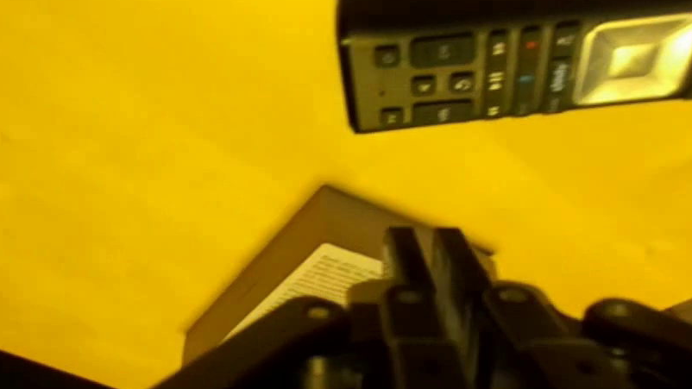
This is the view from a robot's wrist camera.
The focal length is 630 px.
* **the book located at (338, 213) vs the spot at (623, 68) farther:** book located at (338, 213)
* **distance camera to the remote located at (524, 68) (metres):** 0.208
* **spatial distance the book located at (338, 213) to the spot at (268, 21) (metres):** 0.095
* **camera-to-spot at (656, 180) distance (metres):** 0.288
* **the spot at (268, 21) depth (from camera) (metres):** 0.222
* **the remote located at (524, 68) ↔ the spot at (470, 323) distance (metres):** 0.103
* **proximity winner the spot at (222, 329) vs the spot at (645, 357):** spot at (645, 357)
